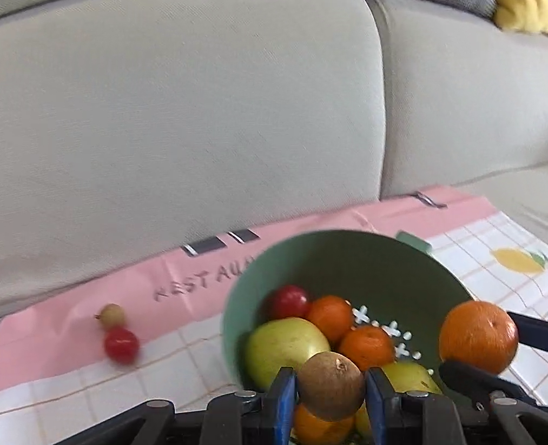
(1) What's the distance to point 99,222 from the camera position? (in mm) Number only.
Solution: 394
(2) By how much does the camera's distance to point 145,186 exceed its distance to the pink-and-checked cloth at 61,386? (in mm) Number only.
Solution: 124
(3) Compute the depth of point 301,41 in camera coordinates. (in mm) Number only.
Solution: 448
(4) point 355,268 further from lens than point 141,231
Yes or no?
Solution: no
(5) Which of the two, point 208,336 or point 494,189, is further from the camera?
Solution: point 494,189
(6) Estimate, in the real 3D scene, the distance from point 99,222 to point 355,268. (in mm) Number only.
Solution: 261
